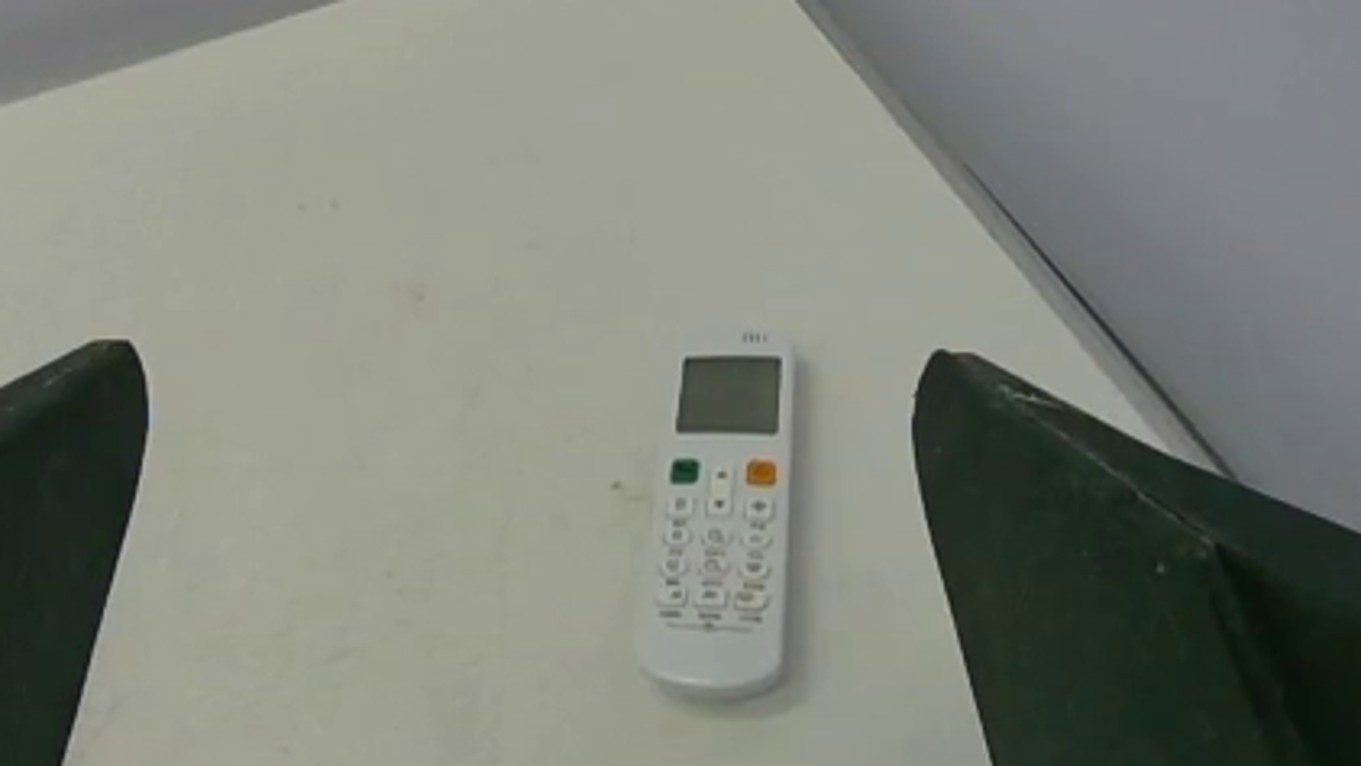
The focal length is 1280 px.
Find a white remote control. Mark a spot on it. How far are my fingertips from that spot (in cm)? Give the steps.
Where the fingertips would meet: pixel (524, 376), depth ≈ 14.9 cm
White remote control: pixel (709, 641), depth ≈ 40.4 cm
Forward = object depth - fingertip depth = 40.4 - 14.9 = 25.5 cm
Right of the fingertips ≈ 5.4 cm
Down from the fingertips ≈ 11.7 cm
Distance = sqrt(forward^2 + right^2 + down^2) = sqrt(25.5^2 + 5.4^2 + 11.7^2) = 28.6 cm
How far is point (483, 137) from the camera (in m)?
0.61
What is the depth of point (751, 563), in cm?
41.7
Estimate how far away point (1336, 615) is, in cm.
7.2
